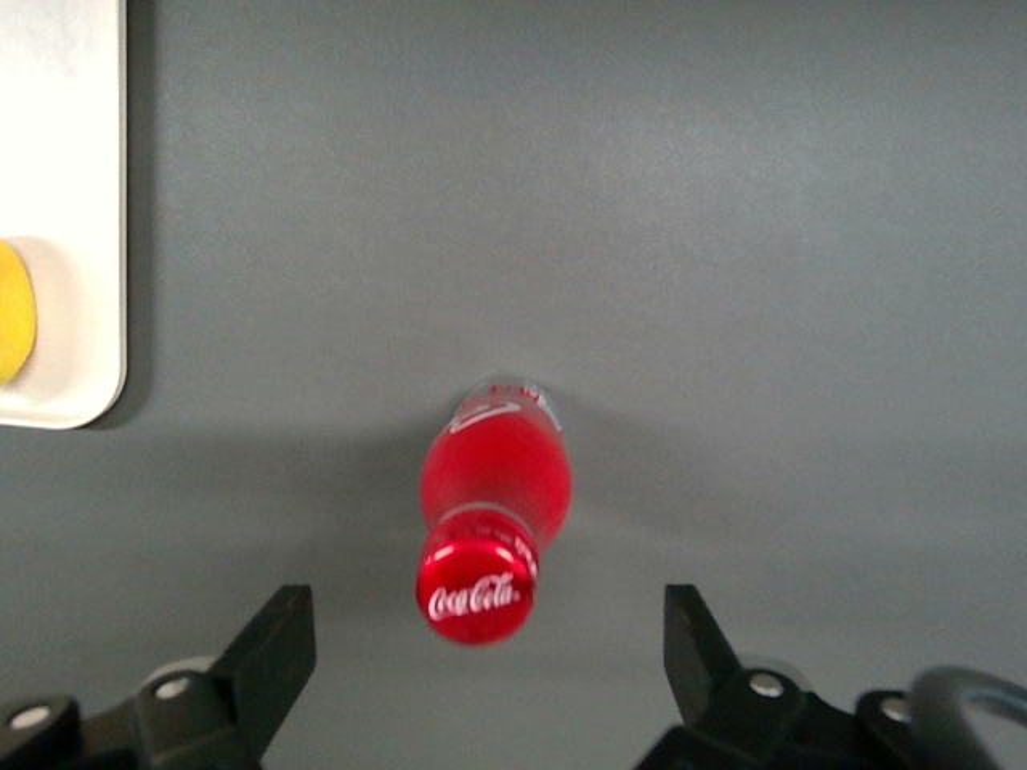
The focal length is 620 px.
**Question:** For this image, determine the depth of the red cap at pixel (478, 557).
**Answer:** 5.2 inches or so.

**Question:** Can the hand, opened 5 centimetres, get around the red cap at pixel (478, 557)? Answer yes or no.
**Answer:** Yes.

